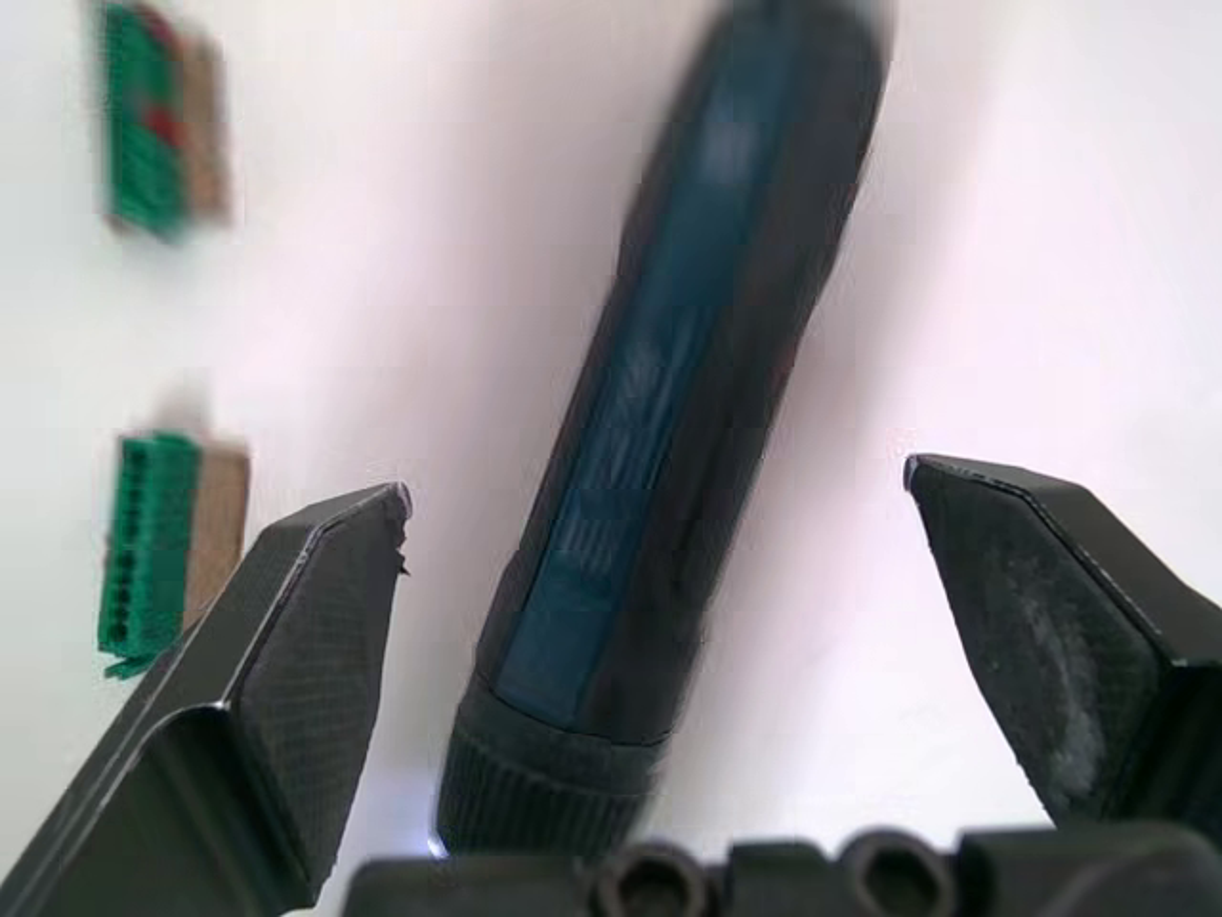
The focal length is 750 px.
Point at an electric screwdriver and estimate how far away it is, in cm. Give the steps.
Position in the image: (745, 199)
Endpoints: (571, 401), (755, 465)
Size in the image = √((755 - 571)² + (465 - 401)²) = 195 px
True size ≈ 3.1 cm
Distance = focal length · true size / size in the image = 750 · 3.1 / 195 = 11.9 cm
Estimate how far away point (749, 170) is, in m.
0.114
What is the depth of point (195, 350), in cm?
15.1
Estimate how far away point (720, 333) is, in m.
0.115
